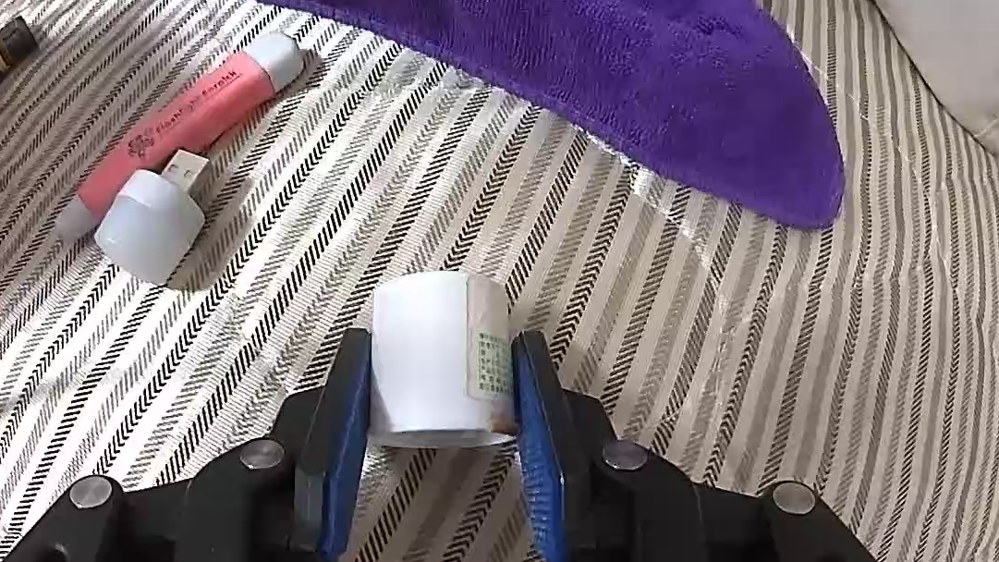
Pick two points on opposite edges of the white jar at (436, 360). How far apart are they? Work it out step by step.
Real size ~ 2.6 cm
Opposite edges: (371, 360), (510, 360)
Apparent size = 510 - 371 = 139 px
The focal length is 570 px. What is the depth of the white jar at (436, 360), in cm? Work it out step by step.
Distance = focal length * real size / apparent size = 570 * 2.6 / 139 = 10.7 cm
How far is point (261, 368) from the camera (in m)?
0.125
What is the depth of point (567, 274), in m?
0.138
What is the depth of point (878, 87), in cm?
17.6
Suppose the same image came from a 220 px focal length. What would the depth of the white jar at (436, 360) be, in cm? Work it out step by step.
Distance = focal length * real size / apparent size = 220 * 2.6 / 139 = 4.1 cm
